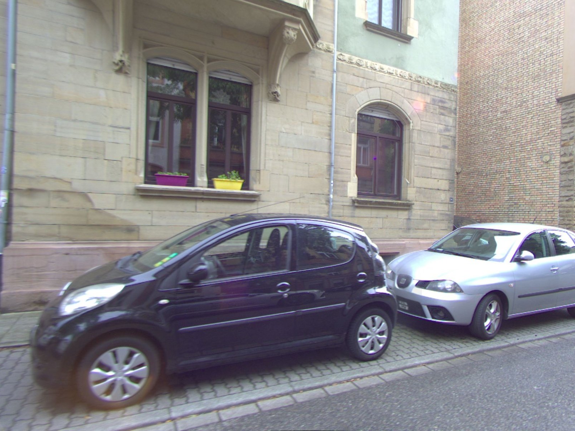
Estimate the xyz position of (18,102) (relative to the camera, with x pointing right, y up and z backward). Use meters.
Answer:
(-3.55, 1.44, -4.96)

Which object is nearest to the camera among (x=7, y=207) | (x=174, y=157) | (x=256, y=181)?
(x=7, y=207)

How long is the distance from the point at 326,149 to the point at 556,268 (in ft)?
13.9

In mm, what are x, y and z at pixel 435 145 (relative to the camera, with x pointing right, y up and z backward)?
(3596, 1633, -8365)

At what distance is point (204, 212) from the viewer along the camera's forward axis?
597 centimetres

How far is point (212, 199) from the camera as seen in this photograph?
6.05 m

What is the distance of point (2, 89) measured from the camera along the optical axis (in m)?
4.99

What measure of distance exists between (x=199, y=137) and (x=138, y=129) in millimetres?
912

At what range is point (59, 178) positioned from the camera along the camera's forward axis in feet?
17.0

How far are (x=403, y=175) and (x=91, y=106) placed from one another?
622 centimetres

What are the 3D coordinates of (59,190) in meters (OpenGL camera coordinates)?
(-3.18, 0.34, -5.19)

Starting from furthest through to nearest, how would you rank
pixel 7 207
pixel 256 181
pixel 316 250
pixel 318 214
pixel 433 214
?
1. pixel 433 214
2. pixel 318 214
3. pixel 256 181
4. pixel 7 207
5. pixel 316 250

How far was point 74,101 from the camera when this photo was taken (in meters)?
5.20

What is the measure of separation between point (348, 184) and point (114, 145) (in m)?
4.28

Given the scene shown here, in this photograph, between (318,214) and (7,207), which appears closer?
(7,207)

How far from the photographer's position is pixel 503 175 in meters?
12.9

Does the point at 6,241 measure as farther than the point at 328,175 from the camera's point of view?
No

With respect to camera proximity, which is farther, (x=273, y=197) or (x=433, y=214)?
(x=433, y=214)

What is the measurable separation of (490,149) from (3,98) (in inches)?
572

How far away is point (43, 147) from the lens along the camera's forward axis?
5084 millimetres

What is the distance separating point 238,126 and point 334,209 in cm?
246

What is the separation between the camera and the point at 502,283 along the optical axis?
4.45m

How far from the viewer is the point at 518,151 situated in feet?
40.9
